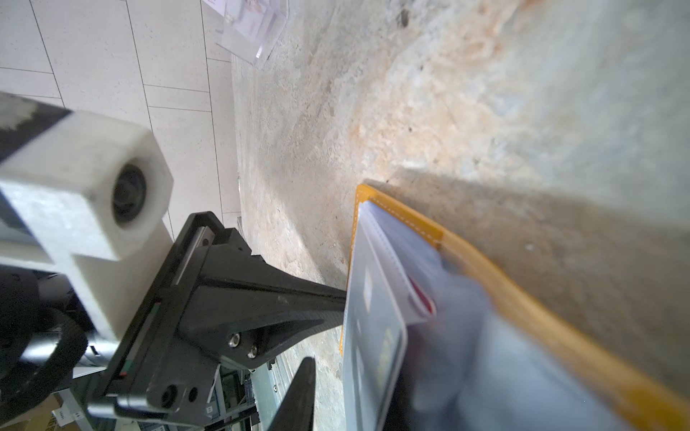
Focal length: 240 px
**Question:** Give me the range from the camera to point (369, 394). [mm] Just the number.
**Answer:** 76

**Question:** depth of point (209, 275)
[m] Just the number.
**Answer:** 0.121

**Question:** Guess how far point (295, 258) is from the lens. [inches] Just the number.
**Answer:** 9.2

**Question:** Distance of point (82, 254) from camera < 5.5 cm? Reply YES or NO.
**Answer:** NO.

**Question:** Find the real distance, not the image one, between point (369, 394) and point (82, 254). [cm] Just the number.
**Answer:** 9.4

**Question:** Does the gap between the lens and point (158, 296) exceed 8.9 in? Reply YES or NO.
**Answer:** NO.

